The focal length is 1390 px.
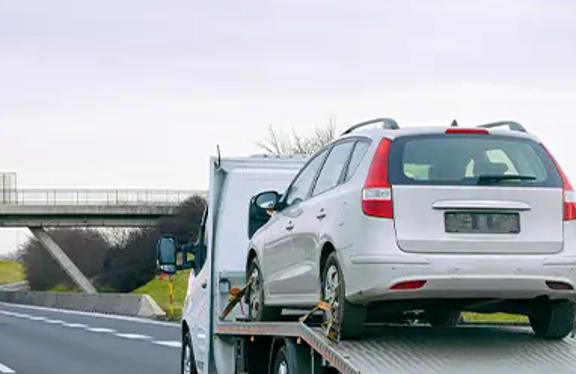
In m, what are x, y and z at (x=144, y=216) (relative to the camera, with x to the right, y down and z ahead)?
(-7.83, 1.60, 75.90)

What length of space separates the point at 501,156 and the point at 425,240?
0.97 metres

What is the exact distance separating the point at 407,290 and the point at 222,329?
369 cm

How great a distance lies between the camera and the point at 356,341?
1010cm

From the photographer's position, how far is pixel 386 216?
9.58 m

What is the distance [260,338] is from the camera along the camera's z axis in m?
12.1

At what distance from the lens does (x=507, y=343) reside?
33.8ft

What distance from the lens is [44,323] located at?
39.3m

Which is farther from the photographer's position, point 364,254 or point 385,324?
point 385,324

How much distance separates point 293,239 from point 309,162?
844 mm

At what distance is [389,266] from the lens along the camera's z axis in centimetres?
946

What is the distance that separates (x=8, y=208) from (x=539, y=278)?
6573 cm

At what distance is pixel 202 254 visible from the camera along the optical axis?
46.4 ft

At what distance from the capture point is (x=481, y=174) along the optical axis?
985 centimetres

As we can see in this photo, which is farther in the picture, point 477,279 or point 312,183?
point 312,183

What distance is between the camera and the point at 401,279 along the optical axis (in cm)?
944

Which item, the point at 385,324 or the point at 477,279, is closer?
the point at 477,279

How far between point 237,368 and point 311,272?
2.21 meters

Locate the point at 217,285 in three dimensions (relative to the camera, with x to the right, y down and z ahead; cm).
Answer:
(-68, 95, 1344)

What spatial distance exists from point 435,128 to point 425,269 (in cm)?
119

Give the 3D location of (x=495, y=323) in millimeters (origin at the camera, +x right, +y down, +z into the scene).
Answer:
(1774, 1168, 11859)
